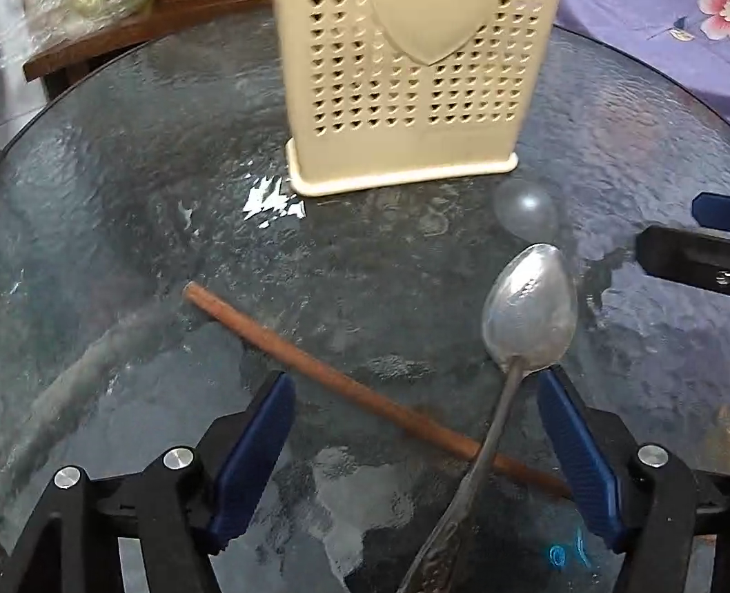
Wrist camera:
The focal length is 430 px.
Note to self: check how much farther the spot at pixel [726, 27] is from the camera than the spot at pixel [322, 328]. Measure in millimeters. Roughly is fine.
262 mm behind.
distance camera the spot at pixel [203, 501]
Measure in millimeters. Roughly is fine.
Somewhere near 71 mm.
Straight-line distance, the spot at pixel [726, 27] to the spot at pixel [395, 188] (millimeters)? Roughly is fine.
Around 785 mm.
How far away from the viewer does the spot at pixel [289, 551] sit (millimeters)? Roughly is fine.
About 118 mm.
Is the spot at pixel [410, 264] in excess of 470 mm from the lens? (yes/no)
no
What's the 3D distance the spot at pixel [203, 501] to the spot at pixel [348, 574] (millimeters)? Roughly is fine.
approx 69 mm
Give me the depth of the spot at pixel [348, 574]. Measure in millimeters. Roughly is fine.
Somewhere near 114 mm.
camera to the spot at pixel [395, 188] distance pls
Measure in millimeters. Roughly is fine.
Close to 226 mm.
